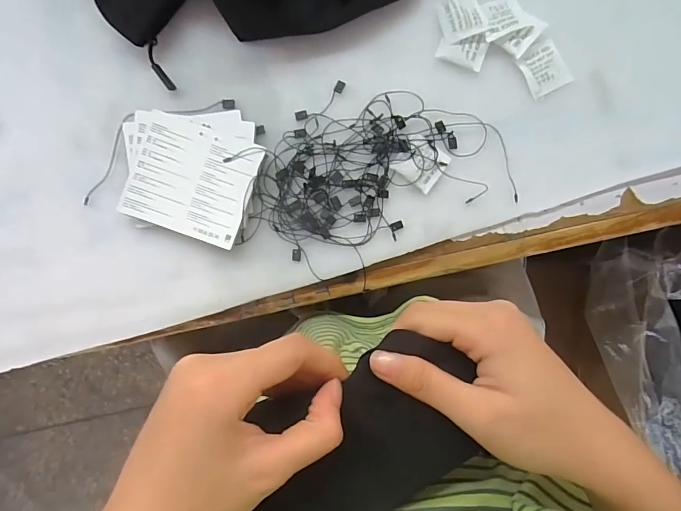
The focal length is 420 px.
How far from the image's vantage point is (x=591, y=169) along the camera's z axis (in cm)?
36.0

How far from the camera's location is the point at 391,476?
21.9 cm

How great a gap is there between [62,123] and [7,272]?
139 mm

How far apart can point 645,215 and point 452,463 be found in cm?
29.9

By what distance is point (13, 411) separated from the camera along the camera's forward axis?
1.108 meters

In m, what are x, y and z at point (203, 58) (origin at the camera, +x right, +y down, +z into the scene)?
(-0.116, -0.168, 0.369)

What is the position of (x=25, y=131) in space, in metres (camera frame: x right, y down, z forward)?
(-0.268, -0.106, 0.377)

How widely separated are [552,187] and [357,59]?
0.664ft

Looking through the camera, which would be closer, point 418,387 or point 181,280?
point 418,387

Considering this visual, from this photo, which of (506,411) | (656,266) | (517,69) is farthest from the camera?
(656,266)

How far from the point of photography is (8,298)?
1.275 ft

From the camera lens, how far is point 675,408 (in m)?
0.521

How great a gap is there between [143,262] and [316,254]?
5.85 inches

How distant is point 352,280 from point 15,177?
30.1 cm

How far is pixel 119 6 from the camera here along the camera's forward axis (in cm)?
34.7

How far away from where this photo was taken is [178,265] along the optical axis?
36.7 cm

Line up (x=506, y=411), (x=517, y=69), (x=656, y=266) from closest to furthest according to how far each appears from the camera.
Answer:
(x=506, y=411) < (x=517, y=69) < (x=656, y=266)

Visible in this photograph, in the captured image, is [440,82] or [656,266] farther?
[656,266]

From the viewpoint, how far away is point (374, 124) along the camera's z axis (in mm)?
365

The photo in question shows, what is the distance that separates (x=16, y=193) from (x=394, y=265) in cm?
33.1

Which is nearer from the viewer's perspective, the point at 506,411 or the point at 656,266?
the point at 506,411

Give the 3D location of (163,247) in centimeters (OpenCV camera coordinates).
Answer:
(-14.9, -0.7, 36.9)

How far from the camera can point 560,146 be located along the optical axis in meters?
0.358
